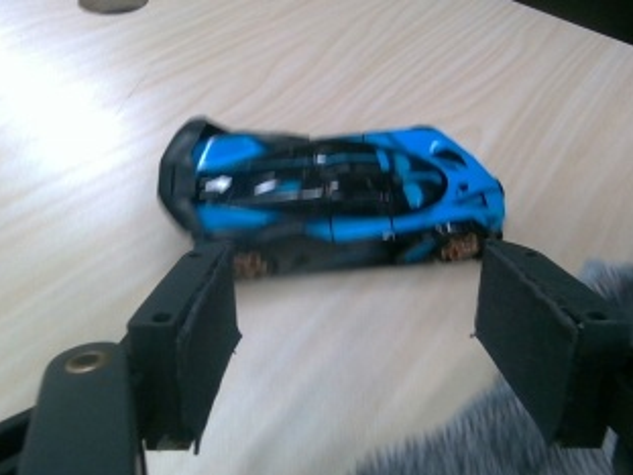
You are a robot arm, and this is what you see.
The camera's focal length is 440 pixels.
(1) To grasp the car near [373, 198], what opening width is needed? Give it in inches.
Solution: Maybe 2.3 inches.
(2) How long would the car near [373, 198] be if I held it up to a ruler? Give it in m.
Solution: Best guess, 0.145 meters.
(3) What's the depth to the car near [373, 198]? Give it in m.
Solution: I'd estimate 0.178 meters.
